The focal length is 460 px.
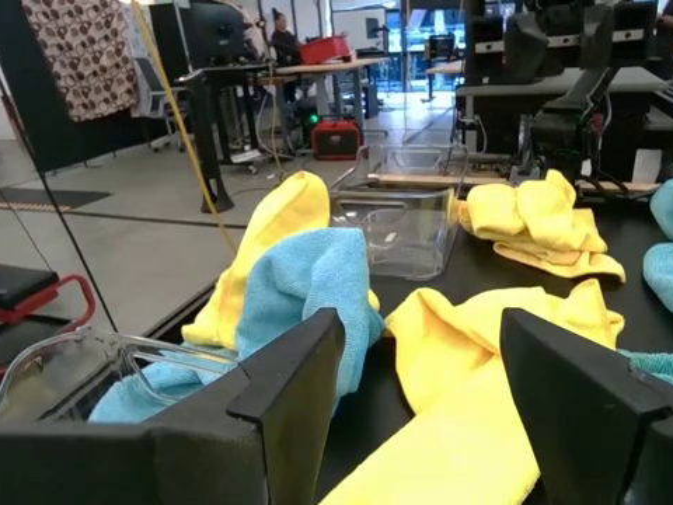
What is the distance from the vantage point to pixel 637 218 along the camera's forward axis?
607mm

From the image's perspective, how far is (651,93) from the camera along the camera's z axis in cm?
92.4

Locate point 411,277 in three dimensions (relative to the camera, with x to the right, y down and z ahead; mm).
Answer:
(89, 29, 525)

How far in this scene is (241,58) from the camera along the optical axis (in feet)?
13.877

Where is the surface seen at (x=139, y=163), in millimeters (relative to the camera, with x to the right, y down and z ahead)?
(-2247, -1025, 5463)

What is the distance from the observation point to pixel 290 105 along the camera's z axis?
5.075m

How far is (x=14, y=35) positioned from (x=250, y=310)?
591.3 centimetres

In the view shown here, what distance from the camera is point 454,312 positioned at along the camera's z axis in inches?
15.57

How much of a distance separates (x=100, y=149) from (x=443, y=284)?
20.659 feet

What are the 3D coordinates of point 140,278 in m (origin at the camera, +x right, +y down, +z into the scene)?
(-1.084, 0.146, 2.651)

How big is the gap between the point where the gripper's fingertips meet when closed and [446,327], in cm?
30.2

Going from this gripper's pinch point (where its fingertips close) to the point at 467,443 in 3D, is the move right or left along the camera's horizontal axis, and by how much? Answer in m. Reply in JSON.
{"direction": "right", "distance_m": 0.061}

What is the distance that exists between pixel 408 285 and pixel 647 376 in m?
0.444

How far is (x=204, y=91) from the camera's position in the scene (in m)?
3.546

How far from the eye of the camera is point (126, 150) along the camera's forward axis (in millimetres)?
6205

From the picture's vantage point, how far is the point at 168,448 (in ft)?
0.128

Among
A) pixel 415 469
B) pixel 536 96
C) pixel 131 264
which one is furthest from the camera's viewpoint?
pixel 131 264

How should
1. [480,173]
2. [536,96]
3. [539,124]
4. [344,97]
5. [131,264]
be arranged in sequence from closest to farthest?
[539,124]
[480,173]
[536,96]
[131,264]
[344,97]

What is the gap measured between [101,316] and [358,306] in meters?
2.264

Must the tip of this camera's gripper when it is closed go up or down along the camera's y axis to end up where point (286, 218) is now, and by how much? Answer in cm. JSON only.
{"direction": "up", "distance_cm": 5.0}

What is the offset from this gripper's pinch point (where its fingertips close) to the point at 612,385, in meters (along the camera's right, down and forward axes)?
(0.020, 0.000, -0.045)

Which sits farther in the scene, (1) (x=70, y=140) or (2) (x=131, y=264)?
(1) (x=70, y=140)

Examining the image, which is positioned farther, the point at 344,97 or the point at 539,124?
the point at 344,97

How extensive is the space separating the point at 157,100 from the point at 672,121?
622.2 centimetres

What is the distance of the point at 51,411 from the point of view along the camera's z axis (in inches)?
13.77

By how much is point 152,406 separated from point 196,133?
3.518 m

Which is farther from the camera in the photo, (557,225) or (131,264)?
(131,264)
